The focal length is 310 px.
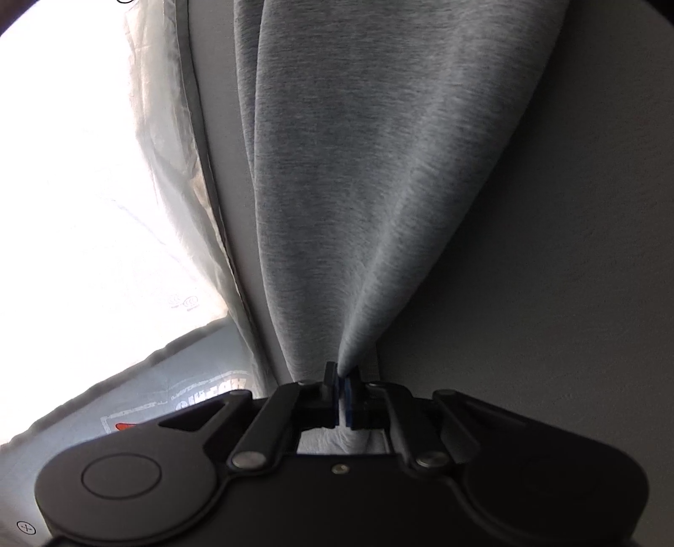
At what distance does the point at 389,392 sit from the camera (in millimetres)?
94

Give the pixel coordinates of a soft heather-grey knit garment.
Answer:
[379,168]

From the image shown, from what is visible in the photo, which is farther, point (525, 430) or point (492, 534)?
point (525, 430)

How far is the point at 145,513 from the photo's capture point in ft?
0.115

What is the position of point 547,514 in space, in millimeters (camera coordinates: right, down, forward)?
(34, 37, 35)

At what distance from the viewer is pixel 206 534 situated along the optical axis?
35 mm

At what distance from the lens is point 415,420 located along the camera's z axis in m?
0.074

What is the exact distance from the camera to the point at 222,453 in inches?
2.54

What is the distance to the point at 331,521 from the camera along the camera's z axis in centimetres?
4.1

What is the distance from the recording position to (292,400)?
0.284ft

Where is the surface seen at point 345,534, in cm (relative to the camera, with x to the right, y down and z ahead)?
(0.0, 3.7, 3.8)

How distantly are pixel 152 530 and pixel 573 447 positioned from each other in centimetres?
8.4

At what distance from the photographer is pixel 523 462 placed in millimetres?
50

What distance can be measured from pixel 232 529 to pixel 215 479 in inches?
0.51

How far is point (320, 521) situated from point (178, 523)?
24 mm

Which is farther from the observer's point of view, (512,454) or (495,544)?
(512,454)
